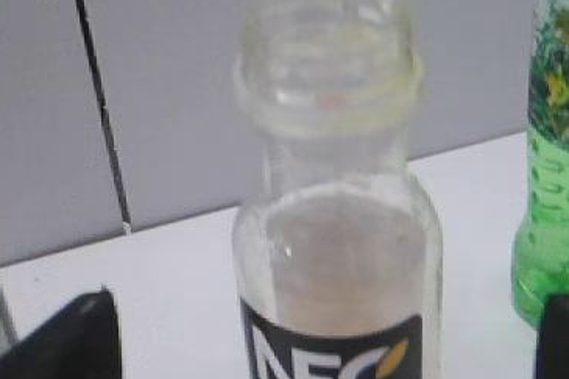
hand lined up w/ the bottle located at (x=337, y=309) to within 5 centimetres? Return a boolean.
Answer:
True
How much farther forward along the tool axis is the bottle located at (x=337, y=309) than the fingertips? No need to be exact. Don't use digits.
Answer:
Five centimetres.
